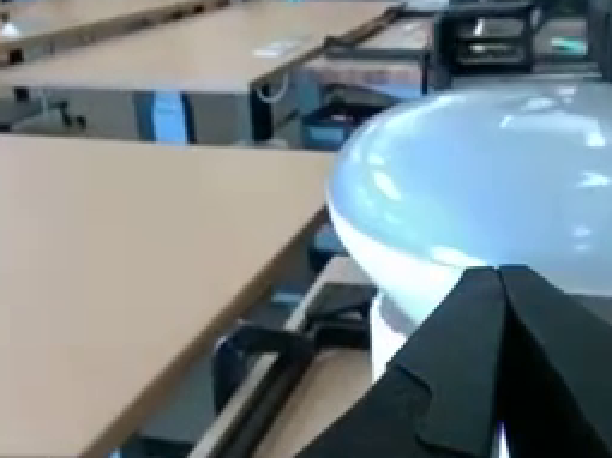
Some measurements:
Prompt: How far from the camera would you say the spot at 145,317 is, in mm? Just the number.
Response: 806

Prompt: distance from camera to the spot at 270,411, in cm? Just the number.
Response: 59.8

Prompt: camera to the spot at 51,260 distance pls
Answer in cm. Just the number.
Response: 95.9

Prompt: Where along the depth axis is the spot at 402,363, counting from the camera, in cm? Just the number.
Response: 7.4

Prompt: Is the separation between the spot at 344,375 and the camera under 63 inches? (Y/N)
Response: Y

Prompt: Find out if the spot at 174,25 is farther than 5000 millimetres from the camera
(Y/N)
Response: N

